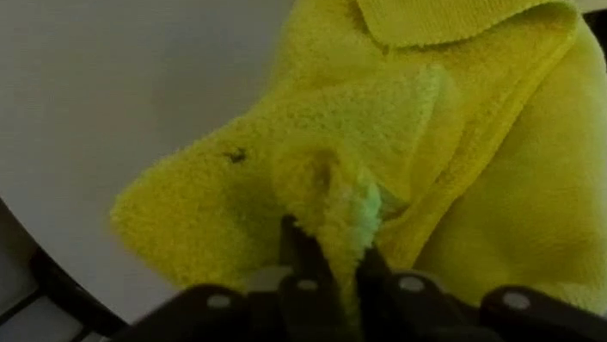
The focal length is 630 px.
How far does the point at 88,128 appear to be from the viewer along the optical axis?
668 mm

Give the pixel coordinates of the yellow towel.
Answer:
(474, 133)

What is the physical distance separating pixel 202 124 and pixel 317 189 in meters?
0.473

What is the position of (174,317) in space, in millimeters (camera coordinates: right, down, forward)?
(-23, 27, 113)

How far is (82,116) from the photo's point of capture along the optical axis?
2.146 feet

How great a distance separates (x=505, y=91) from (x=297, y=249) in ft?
0.258

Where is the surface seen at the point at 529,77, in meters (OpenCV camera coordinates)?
(0.062, -0.026, 0.187)

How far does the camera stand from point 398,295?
5.07 inches

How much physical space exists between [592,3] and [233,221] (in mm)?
245

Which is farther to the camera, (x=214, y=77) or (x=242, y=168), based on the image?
(x=214, y=77)

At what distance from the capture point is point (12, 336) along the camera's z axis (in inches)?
44.31

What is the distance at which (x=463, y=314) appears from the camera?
130mm

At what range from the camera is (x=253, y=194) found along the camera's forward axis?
0.167 meters

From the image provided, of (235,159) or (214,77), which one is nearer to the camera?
(235,159)

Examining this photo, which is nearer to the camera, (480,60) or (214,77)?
(480,60)

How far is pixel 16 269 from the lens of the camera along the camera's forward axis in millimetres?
1098

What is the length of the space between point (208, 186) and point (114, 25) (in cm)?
42.5

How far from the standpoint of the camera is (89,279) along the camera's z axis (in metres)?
0.965
